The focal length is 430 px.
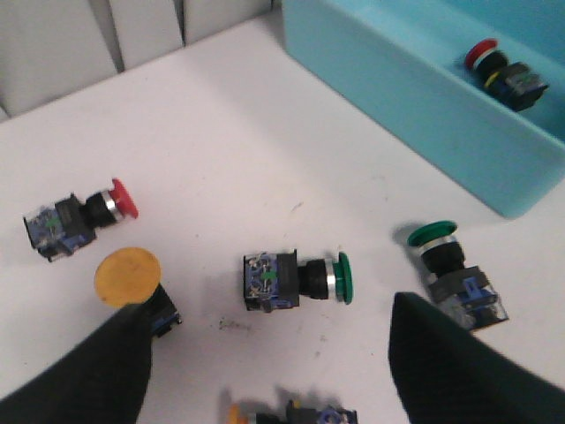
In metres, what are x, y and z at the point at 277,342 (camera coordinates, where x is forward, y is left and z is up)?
(0.287, 0.003, -0.097)

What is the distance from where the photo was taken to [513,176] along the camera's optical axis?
0.311 meters

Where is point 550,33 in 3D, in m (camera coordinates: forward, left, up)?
(0.443, -0.270, 0.162)

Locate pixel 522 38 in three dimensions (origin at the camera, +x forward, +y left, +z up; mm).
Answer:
(469, -256, 166)

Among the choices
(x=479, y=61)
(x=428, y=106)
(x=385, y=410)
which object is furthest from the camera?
(x=479, y=61)

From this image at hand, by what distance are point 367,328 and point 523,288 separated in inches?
4.71

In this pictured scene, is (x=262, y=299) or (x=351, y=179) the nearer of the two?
(x=262, y=299)

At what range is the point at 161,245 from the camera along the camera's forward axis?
1.057 feet

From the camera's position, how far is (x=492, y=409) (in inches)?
2.70

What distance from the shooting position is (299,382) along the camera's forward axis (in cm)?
27.5

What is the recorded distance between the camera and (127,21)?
0.380 m

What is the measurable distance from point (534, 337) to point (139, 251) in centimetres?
26.3

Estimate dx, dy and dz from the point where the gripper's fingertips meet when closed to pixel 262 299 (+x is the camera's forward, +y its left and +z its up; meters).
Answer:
(0.163, 0.013, -0.034)

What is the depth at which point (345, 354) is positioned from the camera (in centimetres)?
28.5

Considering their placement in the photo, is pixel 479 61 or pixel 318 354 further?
pixel 479 61

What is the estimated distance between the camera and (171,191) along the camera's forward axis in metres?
0.346

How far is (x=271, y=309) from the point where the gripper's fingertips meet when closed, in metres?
0.181

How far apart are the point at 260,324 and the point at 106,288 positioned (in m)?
0.106

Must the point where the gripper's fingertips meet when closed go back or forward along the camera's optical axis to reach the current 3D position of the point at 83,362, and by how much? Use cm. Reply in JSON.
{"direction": "back", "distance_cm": 3.6}

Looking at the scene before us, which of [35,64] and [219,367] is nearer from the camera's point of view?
[219,367]

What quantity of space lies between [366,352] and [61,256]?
0.222m

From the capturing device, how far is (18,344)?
0.283 meters

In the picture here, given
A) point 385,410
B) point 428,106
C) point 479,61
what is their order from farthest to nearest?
point 479,61
point 428,106
point 385,410

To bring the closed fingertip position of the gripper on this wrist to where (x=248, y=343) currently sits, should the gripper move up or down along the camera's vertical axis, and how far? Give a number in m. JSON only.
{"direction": "down", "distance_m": 0.065}

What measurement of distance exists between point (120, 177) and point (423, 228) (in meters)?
0.237

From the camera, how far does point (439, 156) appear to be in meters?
0.361

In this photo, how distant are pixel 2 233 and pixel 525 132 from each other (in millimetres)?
369
